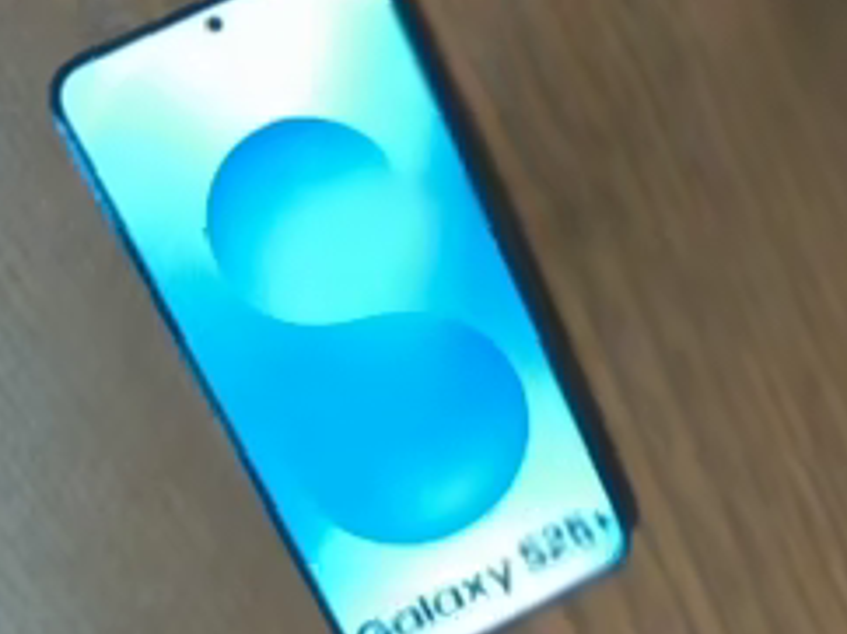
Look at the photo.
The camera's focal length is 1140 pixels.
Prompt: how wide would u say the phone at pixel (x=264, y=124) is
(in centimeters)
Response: Approximately 7.8 cm.

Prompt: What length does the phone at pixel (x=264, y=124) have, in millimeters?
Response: Approximately 159 mm.

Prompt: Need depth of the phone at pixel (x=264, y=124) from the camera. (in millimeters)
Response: Approximately 244 mm.

